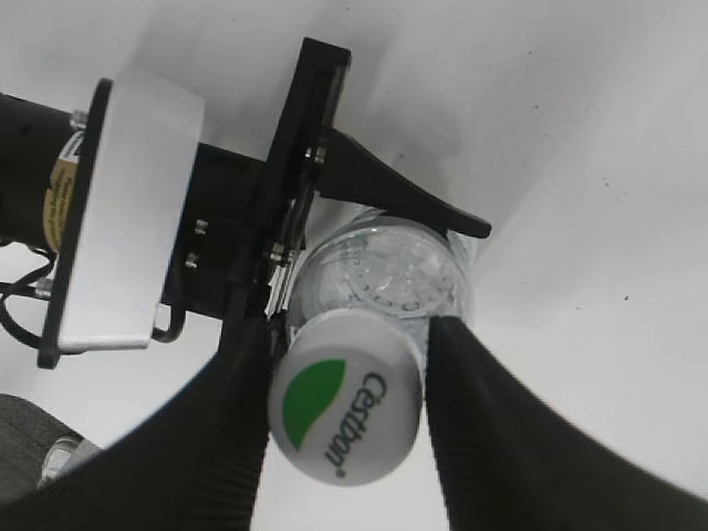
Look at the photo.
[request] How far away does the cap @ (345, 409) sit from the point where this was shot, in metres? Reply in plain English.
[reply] In camera coordinates, the cap @ (345, 409) has a depth of 0.113 metres.
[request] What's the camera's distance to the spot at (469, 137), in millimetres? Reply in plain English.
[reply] The camera is separated from the spot at (469, 137) by 282 millimetres.
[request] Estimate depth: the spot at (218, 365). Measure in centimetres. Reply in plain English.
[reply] The camera is separated from the spot at (218, 365) by 9.5 centimetres.
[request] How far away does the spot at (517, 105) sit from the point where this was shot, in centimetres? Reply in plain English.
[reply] Looking through the camera, the spot at (517, 105) is about 27.5 centimetres away.
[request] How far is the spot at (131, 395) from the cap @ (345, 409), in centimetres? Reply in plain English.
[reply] The distance separating the spot at (131, 395) and the cap @ (345, 409) is roughly 27.3 centimetres.
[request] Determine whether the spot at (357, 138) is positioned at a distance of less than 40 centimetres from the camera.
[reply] yes
